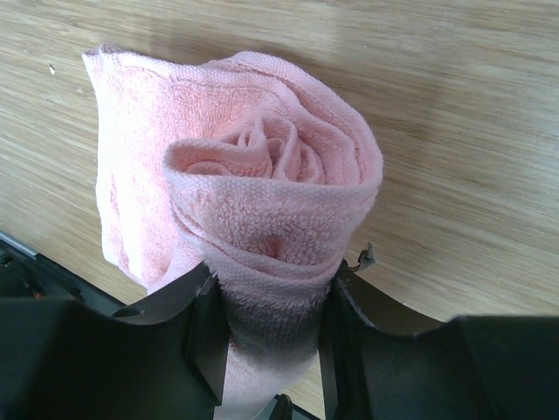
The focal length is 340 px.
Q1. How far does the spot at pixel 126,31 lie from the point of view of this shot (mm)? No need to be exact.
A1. 174

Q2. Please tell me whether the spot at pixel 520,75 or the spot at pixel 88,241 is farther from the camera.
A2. spot at pixel 88,241

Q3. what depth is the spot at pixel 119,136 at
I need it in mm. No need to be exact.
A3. 195

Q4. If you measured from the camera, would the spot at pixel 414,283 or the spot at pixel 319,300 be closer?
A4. spot at pixel 319,300

